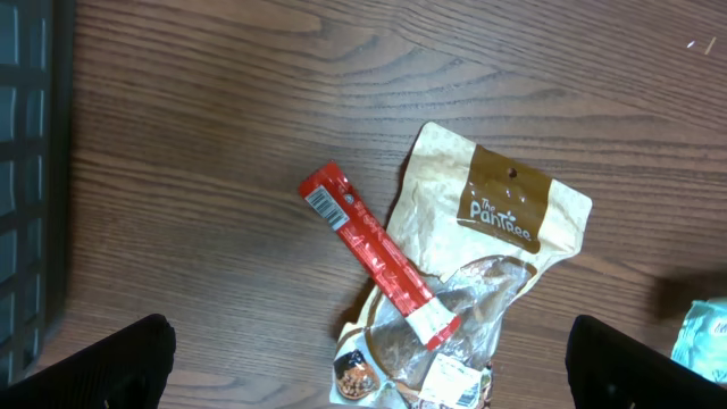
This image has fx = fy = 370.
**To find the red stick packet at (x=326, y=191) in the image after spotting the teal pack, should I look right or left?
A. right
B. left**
B. left

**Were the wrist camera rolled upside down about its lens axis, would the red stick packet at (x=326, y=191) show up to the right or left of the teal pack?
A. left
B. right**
B. right

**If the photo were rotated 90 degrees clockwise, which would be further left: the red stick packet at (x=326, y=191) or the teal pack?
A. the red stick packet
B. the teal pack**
B. the teal pack

